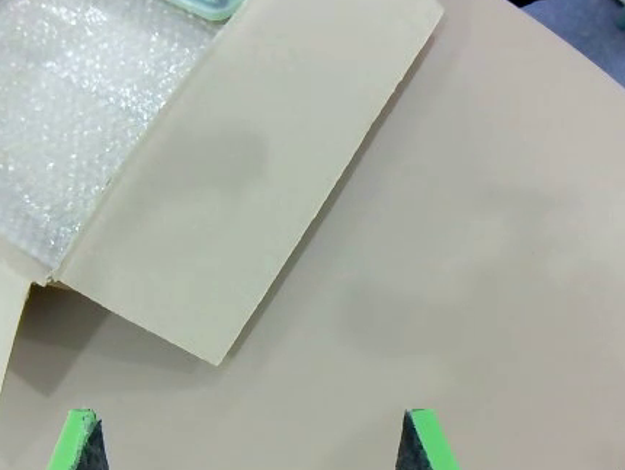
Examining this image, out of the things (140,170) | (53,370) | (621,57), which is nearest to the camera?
(140,170)

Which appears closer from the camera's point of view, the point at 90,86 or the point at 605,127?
the point at 90,86

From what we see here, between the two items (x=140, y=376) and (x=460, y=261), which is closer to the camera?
(x=140, y=376)

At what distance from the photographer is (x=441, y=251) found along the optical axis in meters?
0.390

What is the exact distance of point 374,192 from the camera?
0.394 meters

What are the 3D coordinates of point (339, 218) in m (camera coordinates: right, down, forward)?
(0.020, -0.012, 0.388)

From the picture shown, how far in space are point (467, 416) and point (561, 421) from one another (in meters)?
0.086

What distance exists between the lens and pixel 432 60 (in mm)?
421

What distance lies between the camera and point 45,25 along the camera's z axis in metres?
0.395

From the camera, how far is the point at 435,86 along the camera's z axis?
41.7 cm

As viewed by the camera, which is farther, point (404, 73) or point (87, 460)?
point (404, 73)

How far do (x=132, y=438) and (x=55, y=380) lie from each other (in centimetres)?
7.3

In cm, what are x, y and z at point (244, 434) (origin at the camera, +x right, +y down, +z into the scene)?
(-4.8, 14.1, 35.5)

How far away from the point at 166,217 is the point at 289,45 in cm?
13.5

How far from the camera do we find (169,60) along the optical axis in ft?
1.296

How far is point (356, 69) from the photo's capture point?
360 mm

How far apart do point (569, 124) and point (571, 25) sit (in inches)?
49.01

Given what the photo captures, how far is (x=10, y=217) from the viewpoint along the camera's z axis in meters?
0.339

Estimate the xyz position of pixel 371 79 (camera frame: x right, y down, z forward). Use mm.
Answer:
(43, -112, 369)

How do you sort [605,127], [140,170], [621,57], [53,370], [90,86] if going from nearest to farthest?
[140,170]
[53,370]
[90,86]
[605,127]
[621,57]

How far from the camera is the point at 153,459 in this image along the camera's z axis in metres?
0.346

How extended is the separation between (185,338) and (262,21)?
8.12 inches

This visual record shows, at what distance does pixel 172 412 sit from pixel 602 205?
1.279ft
